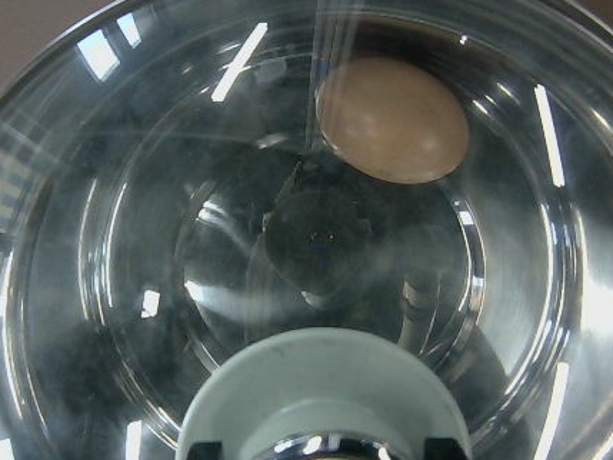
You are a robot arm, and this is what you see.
In this image, the depth of the point at (456, 376) is roughly 27.6 cm.
Going straight from the point at (207, 19) to the point at (113, 22) covers 2.6 cm.
Between the point at (306, 436) and the point at (469, 173), the lens is nearest to the point at (306, 436).
From the viewpoint of this photo, the point at (287, 263) is 27.0 cm away.
The distance of the point at (287, 263) from the point at (445, 417) is about 12.6 cm.
